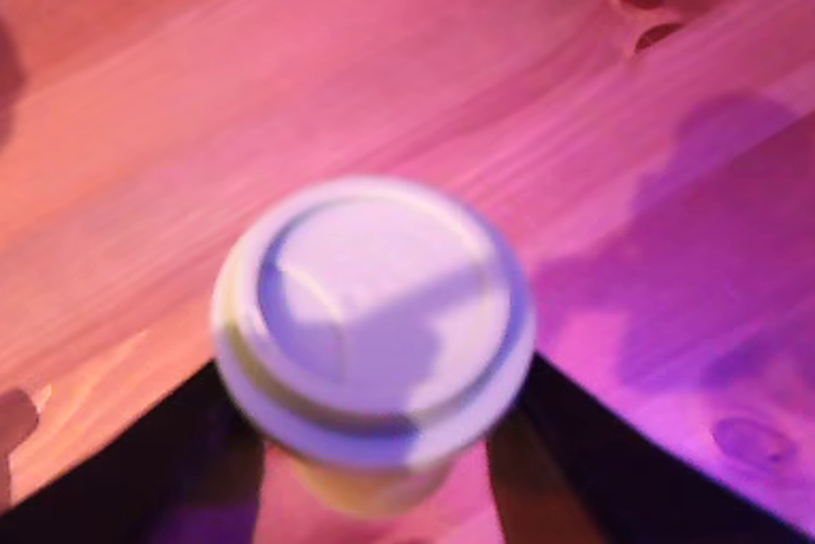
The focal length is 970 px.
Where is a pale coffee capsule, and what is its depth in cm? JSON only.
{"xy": [374, 329], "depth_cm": 9.4}
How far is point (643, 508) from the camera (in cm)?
8.3
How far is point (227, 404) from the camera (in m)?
0.11
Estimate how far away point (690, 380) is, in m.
0.28
